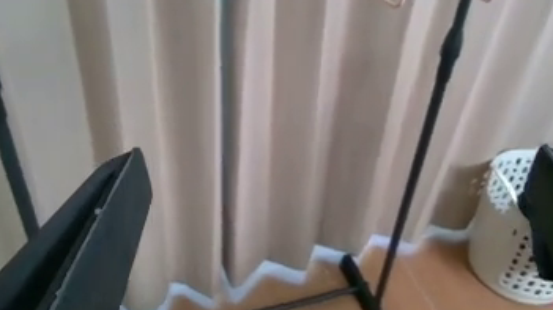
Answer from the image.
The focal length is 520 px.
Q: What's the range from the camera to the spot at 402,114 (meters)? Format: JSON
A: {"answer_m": 1.26}
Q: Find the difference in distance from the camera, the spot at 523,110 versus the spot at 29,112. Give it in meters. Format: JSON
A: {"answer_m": 0.44}
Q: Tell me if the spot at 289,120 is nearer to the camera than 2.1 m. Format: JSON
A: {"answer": true}
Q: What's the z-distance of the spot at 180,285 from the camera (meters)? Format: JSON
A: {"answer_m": 1.45}
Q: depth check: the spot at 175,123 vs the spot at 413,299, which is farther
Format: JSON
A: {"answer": "spot at 413,299"}
